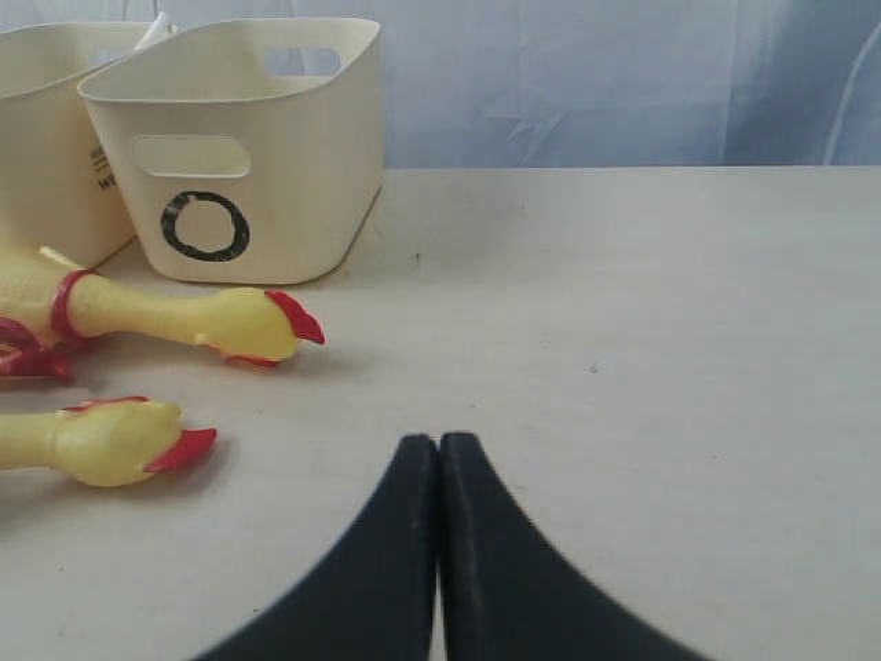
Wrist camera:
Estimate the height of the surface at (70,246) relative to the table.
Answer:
Around 28 millimeters.
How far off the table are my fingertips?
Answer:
Around 174 millimeters.
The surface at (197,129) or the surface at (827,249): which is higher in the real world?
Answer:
The surface at (197,129).
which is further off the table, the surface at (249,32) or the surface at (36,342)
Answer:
The surface at (249,32).
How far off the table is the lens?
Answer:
Around 267 millimeters.
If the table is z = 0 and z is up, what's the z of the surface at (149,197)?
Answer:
Around 76 millimeters.
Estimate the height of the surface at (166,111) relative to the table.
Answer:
Around 141 millimeters.
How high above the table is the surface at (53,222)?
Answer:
Around 52 millimeters.
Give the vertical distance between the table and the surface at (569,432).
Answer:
Around 0 millimeters.
